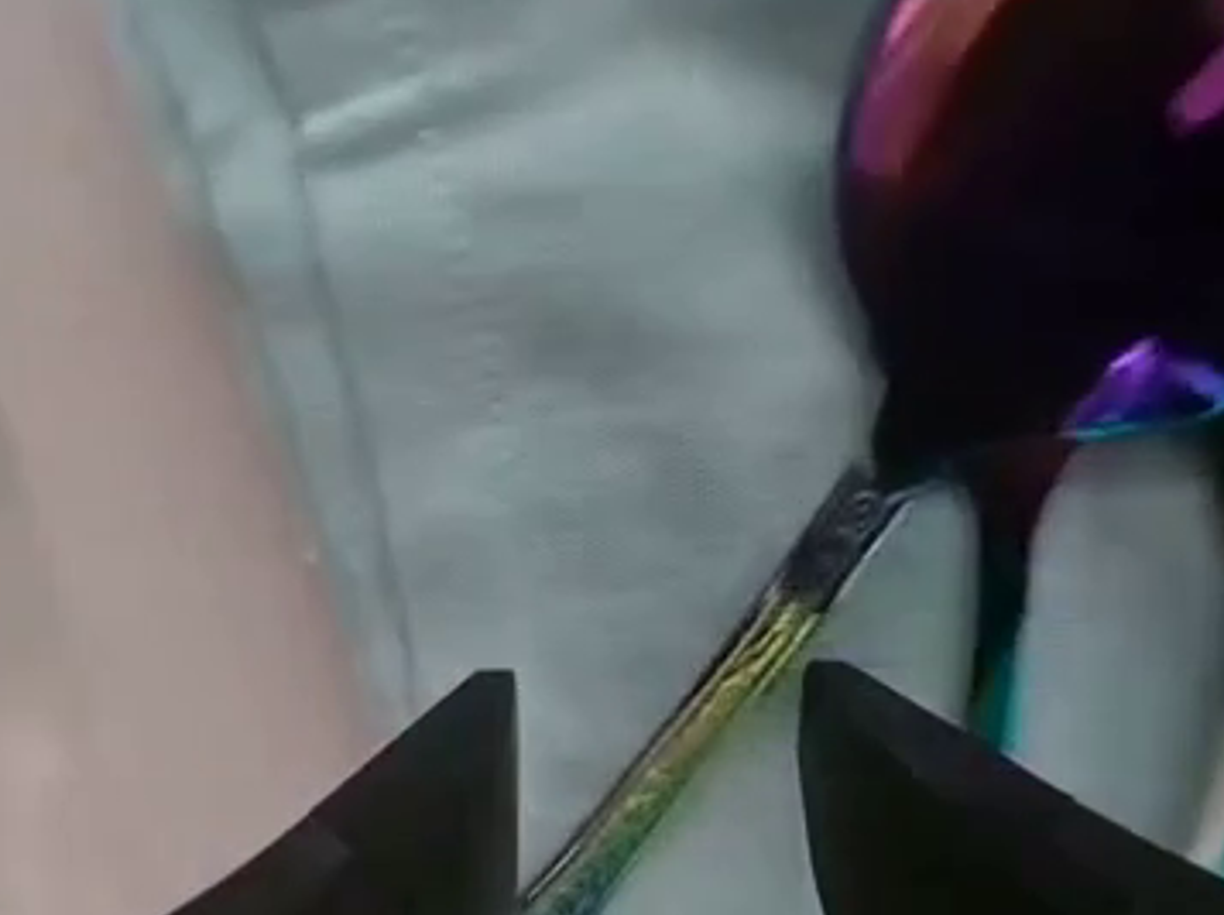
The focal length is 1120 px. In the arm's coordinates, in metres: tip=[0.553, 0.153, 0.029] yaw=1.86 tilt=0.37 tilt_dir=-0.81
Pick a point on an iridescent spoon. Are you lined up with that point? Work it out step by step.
Iridescent spoon: at (1146, 176)
Spot straight below the gripper: (678, 651)
Offset right in the picture ≈ 0.031 m
Offset up in the picture ≈ 0.052 m
Picture right, in the arm's axes = (cos(yaw), sin(yaw)) = (cos(1.86), sin(1.86)) = (-0.285, 0.958)
Picture up, in the arm's axes = (-sin(yaw), cos(yaw)) = (-0.958, -0.285)
Move = offset right × picture right + offset up × picture up = 0.031 × (-0.285, 0.958) + 0.052 × (-0.958, -0.285) = (-0.059, 0.015) m
Target = tip + move = (0.553, 0.153) + (-0.059, 0.015) = (0.494, 0.168) m
Length of the move = √((-0.059)² + 0.015²) = 0.061 m
Lined up (within 0.02 m)? 0.061 ≥ 0.02, so no
